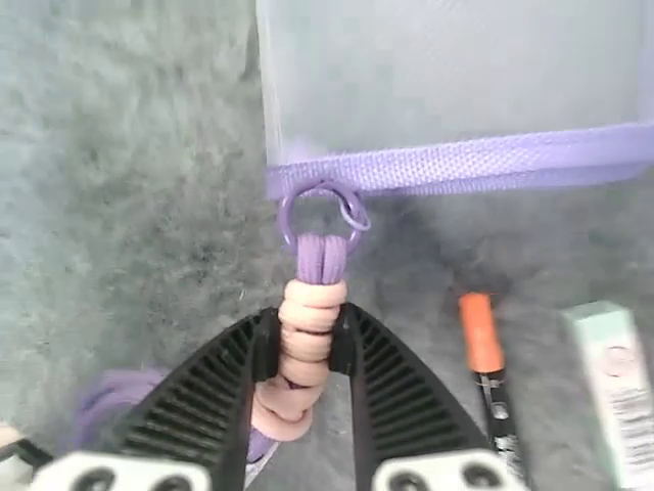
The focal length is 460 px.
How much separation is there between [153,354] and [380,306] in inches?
3.44

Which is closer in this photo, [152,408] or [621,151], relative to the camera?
[152,408]

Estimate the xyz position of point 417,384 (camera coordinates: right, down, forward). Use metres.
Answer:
(0.017, 0.030, 0.100)

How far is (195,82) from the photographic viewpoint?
16.3 cm

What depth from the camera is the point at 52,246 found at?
0.571 feet

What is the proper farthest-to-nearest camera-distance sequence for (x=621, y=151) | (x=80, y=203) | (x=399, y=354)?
1. (x=80, y=203)
2. (x=621, y=151)
3. (x=399, y=354)

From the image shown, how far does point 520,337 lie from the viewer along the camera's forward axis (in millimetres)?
161

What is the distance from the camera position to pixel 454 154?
0.459 ft

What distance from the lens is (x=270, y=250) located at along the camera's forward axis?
166mm

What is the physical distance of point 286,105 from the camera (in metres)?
0.160

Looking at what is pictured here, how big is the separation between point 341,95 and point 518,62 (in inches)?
2.32

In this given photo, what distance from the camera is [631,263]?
15.6 cm

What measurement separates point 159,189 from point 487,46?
0.124 metres

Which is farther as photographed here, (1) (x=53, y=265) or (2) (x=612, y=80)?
(1) (x=53, y=265)

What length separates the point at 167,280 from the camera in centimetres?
17.1

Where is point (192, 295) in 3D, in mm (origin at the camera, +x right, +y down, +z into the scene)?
(-53, 18, 171)

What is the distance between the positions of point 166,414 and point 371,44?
129 millimetres

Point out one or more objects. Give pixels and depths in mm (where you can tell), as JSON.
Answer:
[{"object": "pale green box", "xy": [613, 380], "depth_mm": 144}, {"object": "orange-capped pen", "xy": [480, 331], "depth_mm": 153}, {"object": "ring", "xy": [287, 224]}, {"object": "pouch", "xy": [450, 83], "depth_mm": 155}]
